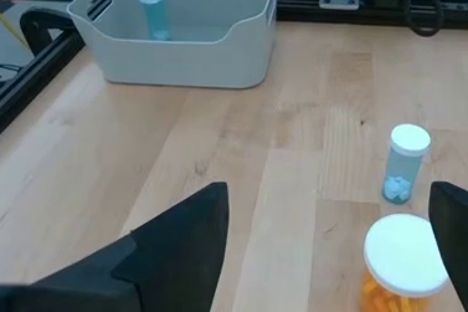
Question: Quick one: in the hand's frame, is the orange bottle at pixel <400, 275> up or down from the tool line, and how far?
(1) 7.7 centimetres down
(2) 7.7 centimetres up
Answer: 1

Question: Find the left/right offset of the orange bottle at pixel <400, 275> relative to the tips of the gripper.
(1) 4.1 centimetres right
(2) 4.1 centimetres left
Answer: 1

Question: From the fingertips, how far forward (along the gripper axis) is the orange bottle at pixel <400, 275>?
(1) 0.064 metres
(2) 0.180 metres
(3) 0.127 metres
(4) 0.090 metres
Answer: 1

